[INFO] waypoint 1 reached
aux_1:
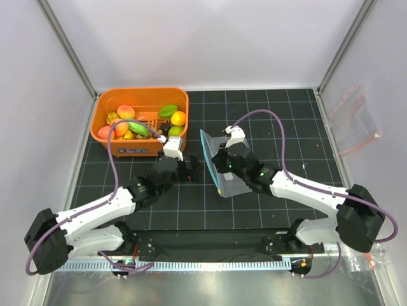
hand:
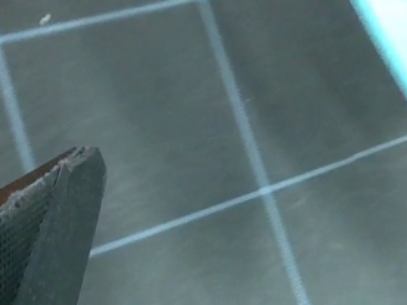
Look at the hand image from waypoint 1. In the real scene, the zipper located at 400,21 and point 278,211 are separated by 143 mm, point to point.
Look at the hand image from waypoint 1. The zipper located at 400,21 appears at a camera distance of 178 mm.
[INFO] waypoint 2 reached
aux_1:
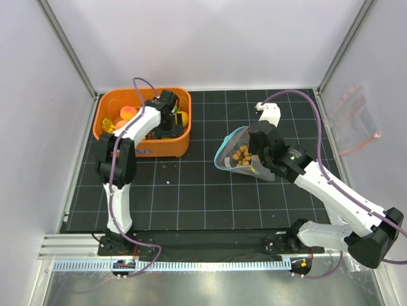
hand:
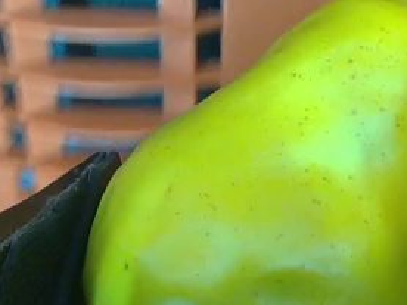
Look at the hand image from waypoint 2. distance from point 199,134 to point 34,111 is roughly 98 mm
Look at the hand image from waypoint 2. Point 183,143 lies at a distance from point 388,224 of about 37 mm.
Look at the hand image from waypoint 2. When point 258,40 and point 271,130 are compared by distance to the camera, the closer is point 271,130.
